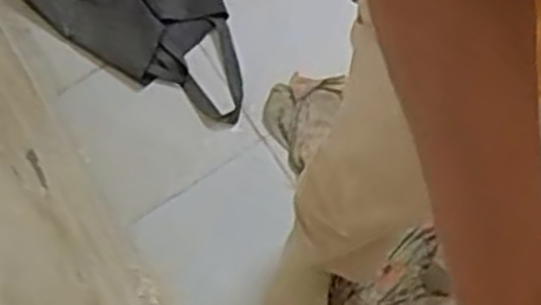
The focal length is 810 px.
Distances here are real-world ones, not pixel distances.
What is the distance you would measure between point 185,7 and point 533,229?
1286 mm

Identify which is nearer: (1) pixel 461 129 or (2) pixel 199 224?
(1) pixel 461 129

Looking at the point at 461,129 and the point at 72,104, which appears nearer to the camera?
the point at 461,129

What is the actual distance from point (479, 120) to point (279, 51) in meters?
1.19

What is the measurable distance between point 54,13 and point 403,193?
1078mm

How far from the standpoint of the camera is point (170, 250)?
1.47 metres

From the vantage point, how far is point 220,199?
1.49 m

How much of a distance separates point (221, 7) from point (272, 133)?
29.0cm

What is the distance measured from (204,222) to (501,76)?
1.13 meters

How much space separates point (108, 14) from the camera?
161.2cm

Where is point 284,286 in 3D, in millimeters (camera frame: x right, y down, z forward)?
(26, 227, 1401)

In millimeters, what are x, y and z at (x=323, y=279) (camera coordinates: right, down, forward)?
(92, 216, 1398)

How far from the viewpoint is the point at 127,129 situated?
1551 mm

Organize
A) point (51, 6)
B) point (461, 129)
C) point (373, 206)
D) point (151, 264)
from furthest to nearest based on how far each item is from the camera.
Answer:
point (51, 6)
point (151, 264)
point (373, 206)
point (461, 129)

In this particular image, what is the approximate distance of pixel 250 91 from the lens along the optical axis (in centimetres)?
154.8

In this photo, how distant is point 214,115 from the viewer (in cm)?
154.3

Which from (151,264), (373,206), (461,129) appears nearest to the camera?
(461,129)

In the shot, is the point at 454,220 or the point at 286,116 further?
the point at 286,116

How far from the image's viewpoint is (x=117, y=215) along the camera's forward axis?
1489 millimetres

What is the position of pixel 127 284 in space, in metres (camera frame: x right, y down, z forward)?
(-0.247, 0.229, 1.450)

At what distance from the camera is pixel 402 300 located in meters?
1.39

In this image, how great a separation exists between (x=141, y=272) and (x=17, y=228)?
41.1cm

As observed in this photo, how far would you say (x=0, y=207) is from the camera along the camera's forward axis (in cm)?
104.7
